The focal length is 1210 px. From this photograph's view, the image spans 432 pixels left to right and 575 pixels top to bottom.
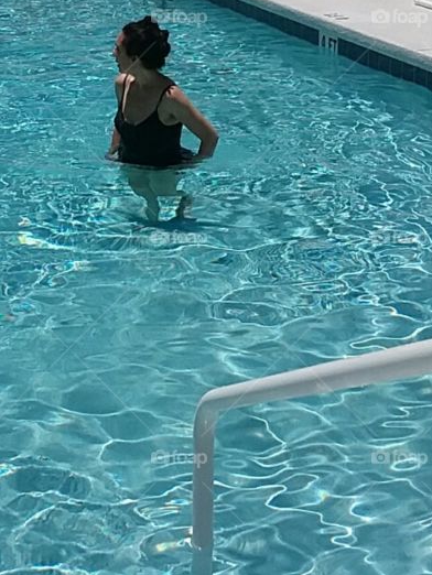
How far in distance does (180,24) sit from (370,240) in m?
5.52

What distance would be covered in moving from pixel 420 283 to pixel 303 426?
4.49 ft

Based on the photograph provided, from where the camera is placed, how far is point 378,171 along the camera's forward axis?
685 centimetres

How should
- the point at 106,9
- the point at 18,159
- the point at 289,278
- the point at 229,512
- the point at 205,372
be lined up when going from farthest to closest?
the point at 106,9
the point at 18,159
the point at 289,278
the point at 205,372
the point at 229,512

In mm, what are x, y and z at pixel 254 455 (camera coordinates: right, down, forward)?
(123, 549, 4058)

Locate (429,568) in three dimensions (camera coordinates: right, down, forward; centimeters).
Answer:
(58, 77, 344)

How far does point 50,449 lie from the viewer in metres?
4.08

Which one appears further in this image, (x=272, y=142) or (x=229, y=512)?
(x=272, y=142)

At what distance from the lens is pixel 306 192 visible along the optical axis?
648cm

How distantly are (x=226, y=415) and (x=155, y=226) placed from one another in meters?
1.87

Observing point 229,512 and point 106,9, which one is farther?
point 106,9

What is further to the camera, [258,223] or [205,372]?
[258,223]

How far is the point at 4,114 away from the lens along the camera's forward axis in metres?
8.01

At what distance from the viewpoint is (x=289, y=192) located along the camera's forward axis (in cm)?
648

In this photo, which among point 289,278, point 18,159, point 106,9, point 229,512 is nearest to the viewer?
point 229,512

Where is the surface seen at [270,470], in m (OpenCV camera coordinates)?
(0.17, 0.59, 3.97)

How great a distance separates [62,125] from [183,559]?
4.68m

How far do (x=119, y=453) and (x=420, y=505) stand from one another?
3.24ft

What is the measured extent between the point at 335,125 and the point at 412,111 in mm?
541

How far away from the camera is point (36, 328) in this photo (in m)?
4.93

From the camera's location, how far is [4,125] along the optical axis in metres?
7.76

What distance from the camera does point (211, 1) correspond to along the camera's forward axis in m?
11.6

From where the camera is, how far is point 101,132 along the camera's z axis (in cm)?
752
